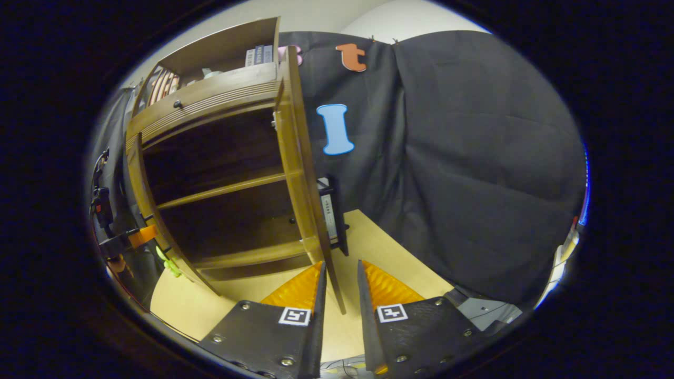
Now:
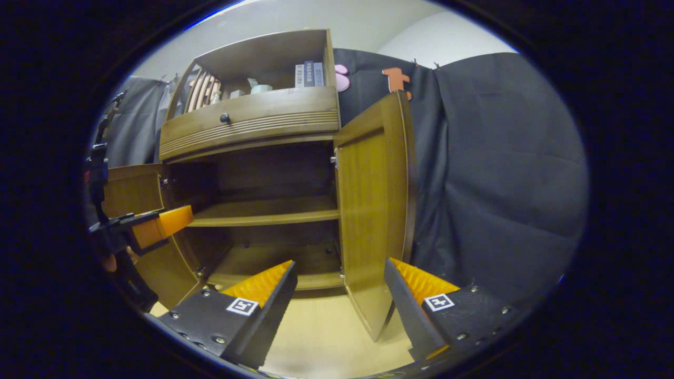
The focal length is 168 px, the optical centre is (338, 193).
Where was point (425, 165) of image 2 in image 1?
[383, 130]
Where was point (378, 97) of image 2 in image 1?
[332, 70]
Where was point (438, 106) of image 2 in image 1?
[394, 76]
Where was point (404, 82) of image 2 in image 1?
[359, 55]
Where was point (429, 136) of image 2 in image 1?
[386, 103]
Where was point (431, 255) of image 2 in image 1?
[402, 219]
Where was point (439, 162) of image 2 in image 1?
[398, 128]
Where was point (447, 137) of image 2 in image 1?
[404, 103]
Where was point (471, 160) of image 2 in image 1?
[429, 124]
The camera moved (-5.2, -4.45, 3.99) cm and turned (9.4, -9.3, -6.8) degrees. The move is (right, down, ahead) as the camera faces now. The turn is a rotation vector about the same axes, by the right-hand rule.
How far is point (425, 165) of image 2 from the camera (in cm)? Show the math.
Match in image 1: (383, 130)
Lens distortion: too large to triangulate
Estimated depth ≈ 92.3 cm
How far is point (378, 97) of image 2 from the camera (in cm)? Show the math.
Match in image 1: (332, 70)
Lens distortion: too large to triangulate
Estimated depth ≈ 82.0 cm
